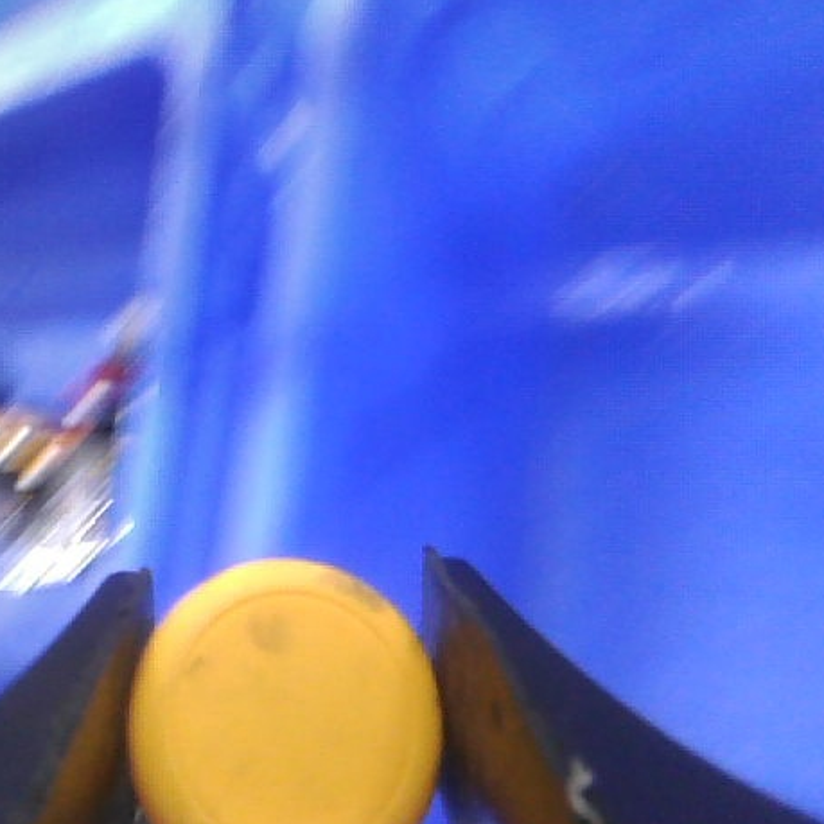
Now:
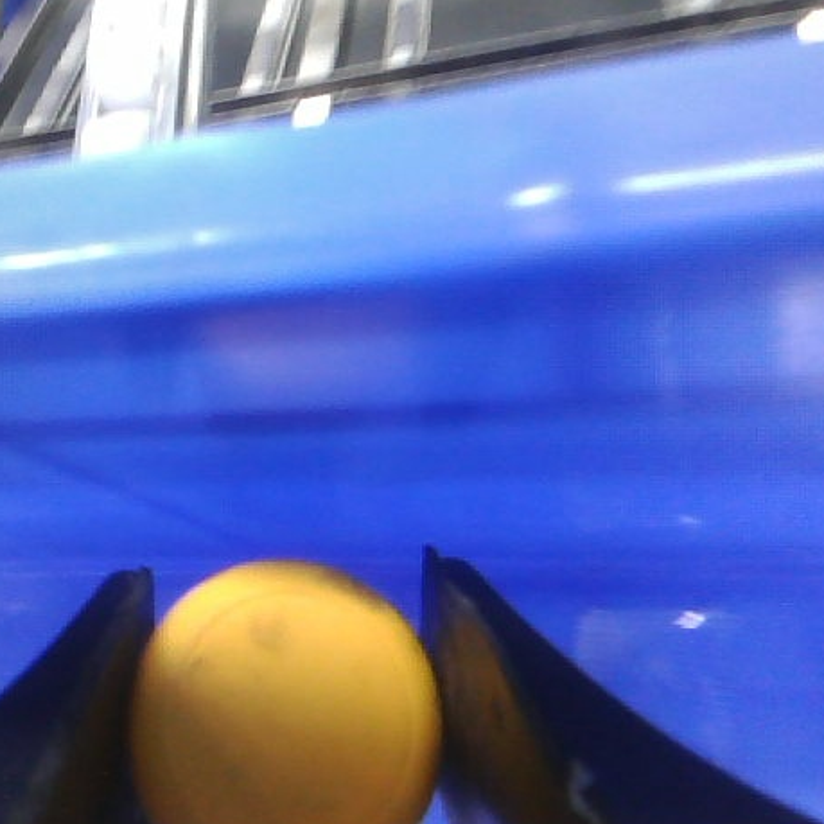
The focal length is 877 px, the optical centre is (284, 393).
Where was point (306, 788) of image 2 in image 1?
moved
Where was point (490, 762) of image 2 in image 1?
on the gripper
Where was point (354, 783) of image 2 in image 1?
moved
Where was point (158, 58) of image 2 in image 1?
out of view
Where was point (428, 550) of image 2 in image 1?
on the gripper
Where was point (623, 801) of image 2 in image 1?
on the gripper
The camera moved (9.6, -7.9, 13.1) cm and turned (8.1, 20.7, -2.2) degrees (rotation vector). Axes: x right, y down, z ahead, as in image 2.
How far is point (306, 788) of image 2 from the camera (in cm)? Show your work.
Match in image 1: it moved, so can't triangulate
Depth by eye: about 8.4 cm
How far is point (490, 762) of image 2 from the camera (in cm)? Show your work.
Match in image 1: it moves with the camera, so can't triangulate
Depth by eye: about 8.2 cm
